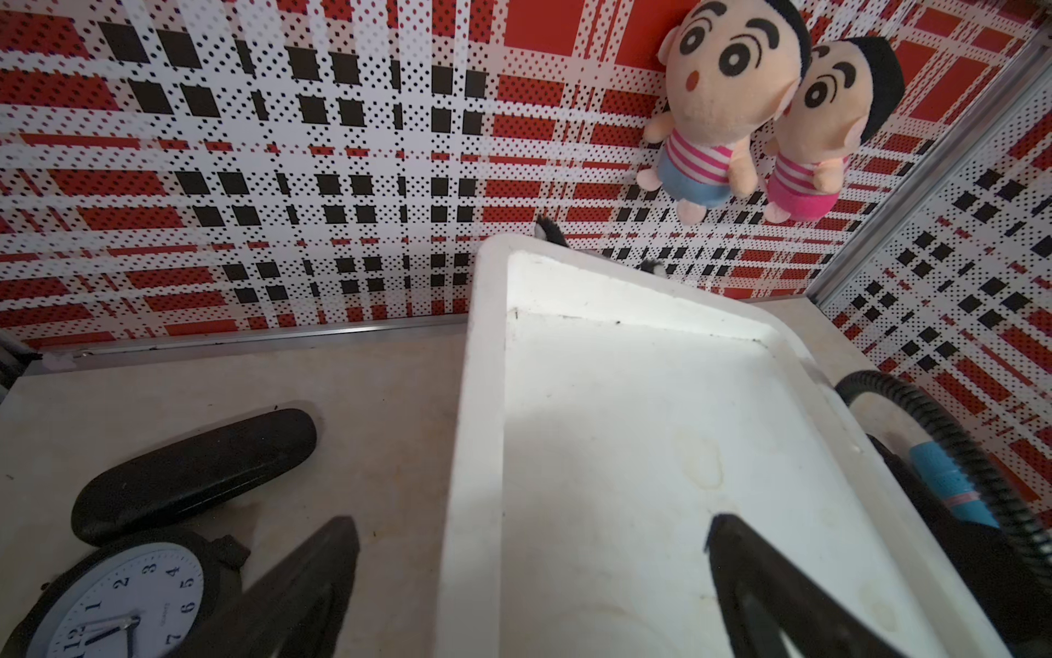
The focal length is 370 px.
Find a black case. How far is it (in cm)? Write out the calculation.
Location: (194, 472)
Edges: (179, 440), (205, 509)
Size in pixels = √((205 − 179)² + (509 − 440)²) = 74 px
Actual size ≈ 5.8 cm
Distance from the camera = focal length × actual size / size in pixels = 370 × 5.8 / 74 = 29.0 cm
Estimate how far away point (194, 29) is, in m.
0.258
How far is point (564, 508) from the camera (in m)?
0.137
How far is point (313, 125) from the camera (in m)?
0.323
